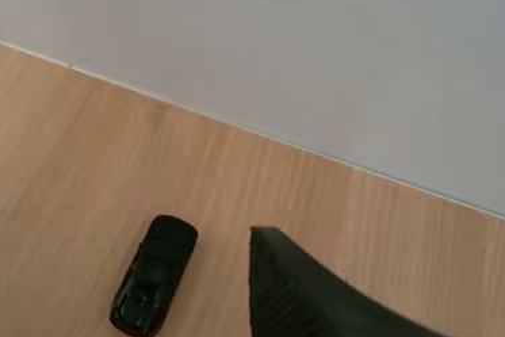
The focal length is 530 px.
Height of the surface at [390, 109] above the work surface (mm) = 62
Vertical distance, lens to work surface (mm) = 292
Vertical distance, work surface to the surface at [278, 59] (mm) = 74
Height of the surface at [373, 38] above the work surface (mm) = 108
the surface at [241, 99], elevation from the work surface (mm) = 27
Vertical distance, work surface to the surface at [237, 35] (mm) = 82
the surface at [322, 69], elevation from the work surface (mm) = 76
